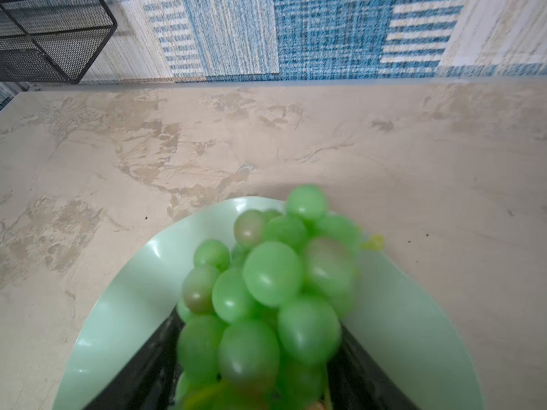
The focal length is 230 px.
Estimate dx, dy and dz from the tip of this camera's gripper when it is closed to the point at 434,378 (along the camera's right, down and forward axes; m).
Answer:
(0.088, 0.030, 0.027)

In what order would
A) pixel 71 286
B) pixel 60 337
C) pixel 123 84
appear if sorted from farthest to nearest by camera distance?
pixel 123 84, pixel 71 286, pixel 60 337

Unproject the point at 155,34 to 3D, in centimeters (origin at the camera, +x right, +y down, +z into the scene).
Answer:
(-19.3, -25.9, 35.4)

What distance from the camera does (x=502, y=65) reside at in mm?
307

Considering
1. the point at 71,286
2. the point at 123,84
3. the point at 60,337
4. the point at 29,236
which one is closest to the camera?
the point at 60,337

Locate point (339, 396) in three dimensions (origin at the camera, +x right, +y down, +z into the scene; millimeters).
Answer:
(22, 61, 81)

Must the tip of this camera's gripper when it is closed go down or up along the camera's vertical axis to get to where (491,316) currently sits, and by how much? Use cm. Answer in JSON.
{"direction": "down", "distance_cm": 2.5}

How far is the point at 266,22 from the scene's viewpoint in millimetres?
315

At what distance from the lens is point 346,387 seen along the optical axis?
3.01 inches

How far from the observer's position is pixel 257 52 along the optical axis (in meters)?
0.35

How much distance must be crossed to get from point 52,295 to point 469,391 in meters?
0.34

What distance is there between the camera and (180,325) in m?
0.09

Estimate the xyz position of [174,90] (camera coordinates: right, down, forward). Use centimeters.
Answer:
(-16.8, -18.1, 37.3)

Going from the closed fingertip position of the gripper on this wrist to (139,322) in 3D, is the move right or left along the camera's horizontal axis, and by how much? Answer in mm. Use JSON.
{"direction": "left", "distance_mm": 90}

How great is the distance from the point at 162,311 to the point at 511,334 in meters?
0.25

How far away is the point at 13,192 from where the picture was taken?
31.1cm

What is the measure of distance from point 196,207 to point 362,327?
7.52 inches

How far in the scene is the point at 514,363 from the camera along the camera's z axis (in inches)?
6.58

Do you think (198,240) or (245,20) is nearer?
(198,240)

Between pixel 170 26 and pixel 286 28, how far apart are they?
0.597 ft

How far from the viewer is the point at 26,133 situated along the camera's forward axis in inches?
15.08

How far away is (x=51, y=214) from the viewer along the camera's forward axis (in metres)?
0.28

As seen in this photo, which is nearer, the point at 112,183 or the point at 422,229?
the point at 422,229

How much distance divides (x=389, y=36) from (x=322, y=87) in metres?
0.10

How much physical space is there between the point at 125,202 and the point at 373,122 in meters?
0.31

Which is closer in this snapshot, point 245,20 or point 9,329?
point 9,329

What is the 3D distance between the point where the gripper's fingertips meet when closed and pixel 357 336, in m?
0.08
